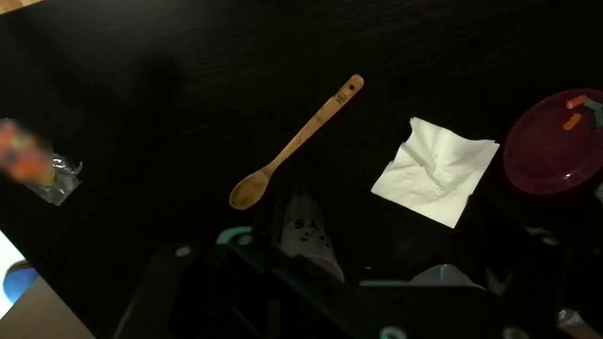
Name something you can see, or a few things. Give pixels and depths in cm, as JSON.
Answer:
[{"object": "wooden spoon", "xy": [297, 141], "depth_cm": 55.2}, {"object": "desk", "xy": [423, 56], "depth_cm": 50.0}]

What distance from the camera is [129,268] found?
2.205 ft

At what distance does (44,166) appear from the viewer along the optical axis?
55.6 cm

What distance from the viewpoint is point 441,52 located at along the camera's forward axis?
0.50 meters

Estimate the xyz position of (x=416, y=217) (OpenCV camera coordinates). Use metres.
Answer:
(0.206, 0.087, 0.635)

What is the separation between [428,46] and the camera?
493mm

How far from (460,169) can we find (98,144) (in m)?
0.59

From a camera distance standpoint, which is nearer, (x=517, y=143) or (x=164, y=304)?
(x=164, y=304)

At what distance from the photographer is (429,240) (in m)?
0.66

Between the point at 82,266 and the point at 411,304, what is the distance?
0.75 meters

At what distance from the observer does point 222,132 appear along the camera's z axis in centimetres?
54.6

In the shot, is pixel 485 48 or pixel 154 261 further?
pixel 485 48

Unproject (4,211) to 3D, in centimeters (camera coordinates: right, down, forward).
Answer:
(-52.0, 7.1, 60.0)

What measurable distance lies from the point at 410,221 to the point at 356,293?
1.929 ft

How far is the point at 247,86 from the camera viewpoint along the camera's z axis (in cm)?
51.3

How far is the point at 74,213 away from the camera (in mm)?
609

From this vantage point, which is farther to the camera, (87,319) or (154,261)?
(87,319)

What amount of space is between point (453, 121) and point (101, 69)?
0.53m
